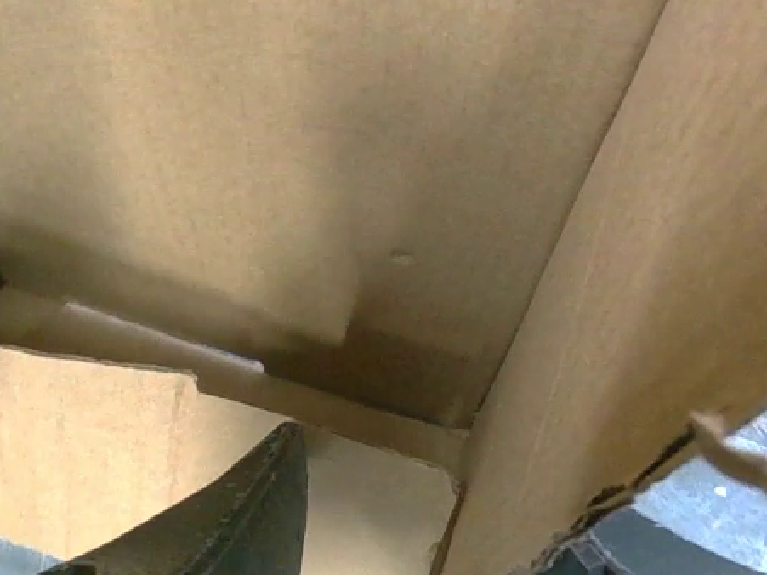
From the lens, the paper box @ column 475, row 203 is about 5 in away.
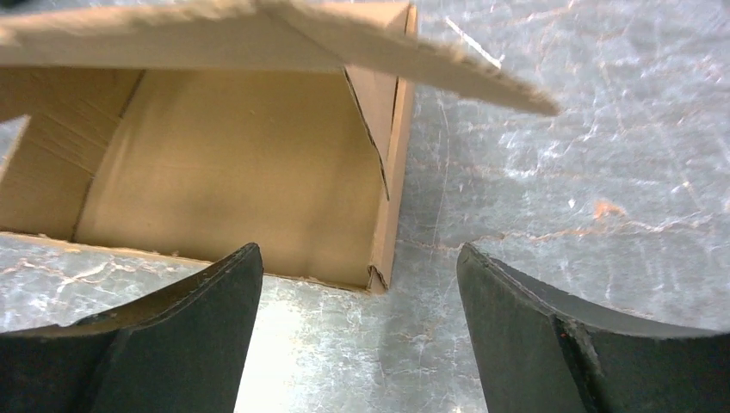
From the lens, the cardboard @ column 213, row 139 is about 12 in away.
